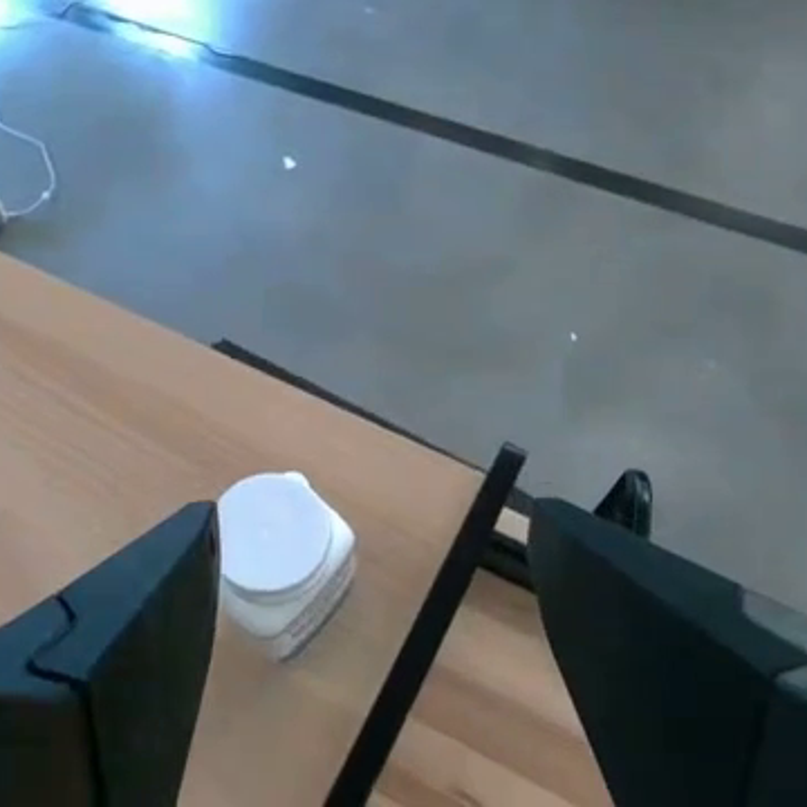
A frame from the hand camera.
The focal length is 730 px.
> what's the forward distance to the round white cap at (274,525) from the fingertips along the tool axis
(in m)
About 0.106 m.
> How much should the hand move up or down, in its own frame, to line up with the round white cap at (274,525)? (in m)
Down 0.060 m.
